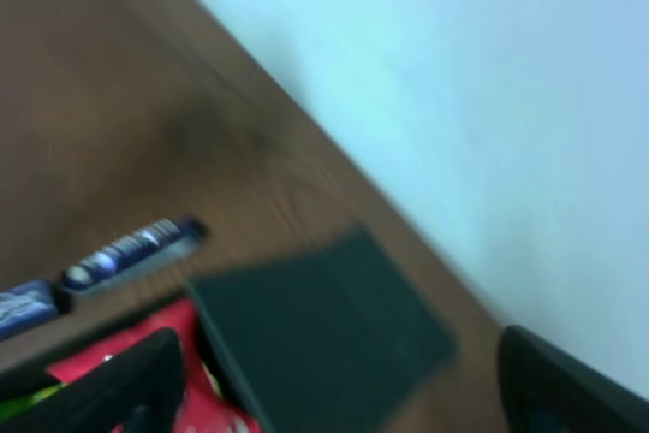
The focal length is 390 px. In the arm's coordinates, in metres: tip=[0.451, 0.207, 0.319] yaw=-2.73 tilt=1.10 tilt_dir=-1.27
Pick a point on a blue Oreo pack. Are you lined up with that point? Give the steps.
Blue Oreo pack: at (15, 310)
Spot straight below the gripper: below the image
Gap right in the image ≈ -0.246 m
Gap up in the image ≈ 0.117 m
Image right, in the arm's axes = (cos(yaw), sin(yaw)) = (cos(-2.73), sin(-2.73)) = (-0.916, -0.400)
Image up, in the arm's axes = (-sin(yaw), cos(yaw)) = (0.400, -0.916)
Move = gap right × image right + gap up × image up = -0.246 × (-0.916, -0.400) + 0.117 × (0.400, -0.916) = (0.272, -0.009) m
Goal = tip + move = (0.451, 0.207) + (0.272, -0.009) = (0.723, 0.198) m
Distance to move = √(0.272² + (-0.009)²) = 0.272 m
Lined up (within 0.02 m)? 0.272 ≥ 0.02, so no
